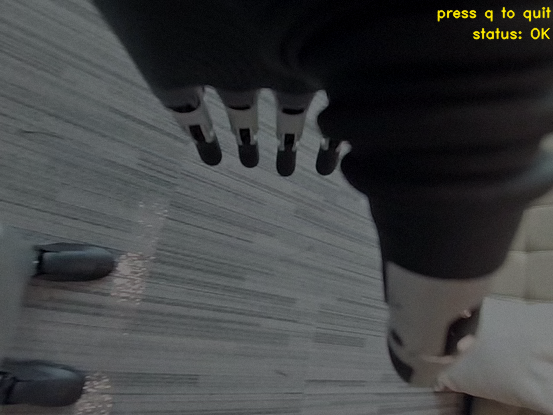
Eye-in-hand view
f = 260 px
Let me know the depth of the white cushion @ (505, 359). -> 886 millimeters
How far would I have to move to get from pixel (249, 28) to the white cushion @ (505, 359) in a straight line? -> 1240 millimeters
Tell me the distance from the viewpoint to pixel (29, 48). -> 479 millimeters
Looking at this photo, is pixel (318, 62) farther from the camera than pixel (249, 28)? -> no
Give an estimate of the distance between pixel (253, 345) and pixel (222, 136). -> 524 millimeters
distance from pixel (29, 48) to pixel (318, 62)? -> 694 millimeters
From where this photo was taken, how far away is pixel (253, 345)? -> 639 millimeters
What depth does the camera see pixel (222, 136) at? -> 656 millimeters
